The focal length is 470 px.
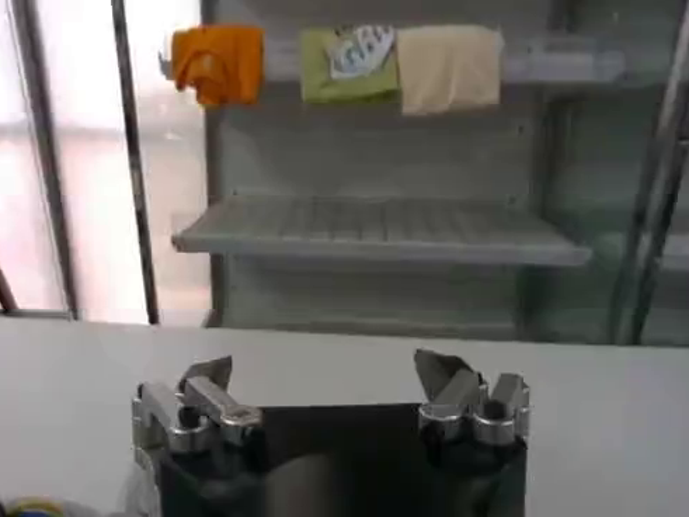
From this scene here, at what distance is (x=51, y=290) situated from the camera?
1.790 m

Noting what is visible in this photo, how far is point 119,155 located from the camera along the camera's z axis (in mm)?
1579

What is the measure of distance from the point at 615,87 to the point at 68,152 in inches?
64.91

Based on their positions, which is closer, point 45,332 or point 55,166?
point 45,332

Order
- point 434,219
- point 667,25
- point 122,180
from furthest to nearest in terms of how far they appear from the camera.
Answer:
point 122,180, point 434,219, point 667,25

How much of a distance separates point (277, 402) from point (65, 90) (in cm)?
162.5

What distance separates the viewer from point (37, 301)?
1.815 meters

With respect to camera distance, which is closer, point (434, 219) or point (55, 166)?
point (434, 219)

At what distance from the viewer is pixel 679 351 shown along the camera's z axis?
473mm

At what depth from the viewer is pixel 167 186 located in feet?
5.208

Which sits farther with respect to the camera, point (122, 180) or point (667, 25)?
point (122, 180)

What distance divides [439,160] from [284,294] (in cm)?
60.0

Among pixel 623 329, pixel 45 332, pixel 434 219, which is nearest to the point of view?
pixel 45 332

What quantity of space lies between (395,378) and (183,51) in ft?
2.626

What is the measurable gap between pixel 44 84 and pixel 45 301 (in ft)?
2.757

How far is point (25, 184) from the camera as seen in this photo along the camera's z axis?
1.667m

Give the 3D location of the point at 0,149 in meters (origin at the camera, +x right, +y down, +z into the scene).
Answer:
(-1.271, -0.402, 1.633)

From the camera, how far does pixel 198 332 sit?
1.564ft

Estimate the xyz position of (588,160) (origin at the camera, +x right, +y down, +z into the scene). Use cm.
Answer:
(62.2, -24.8, 122.6)

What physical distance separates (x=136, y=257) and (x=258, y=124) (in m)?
0.764

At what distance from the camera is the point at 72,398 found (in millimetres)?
363

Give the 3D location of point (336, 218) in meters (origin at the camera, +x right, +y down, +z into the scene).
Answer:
(-0.023, -0.098, 1.154)

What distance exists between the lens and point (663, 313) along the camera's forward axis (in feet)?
4.420
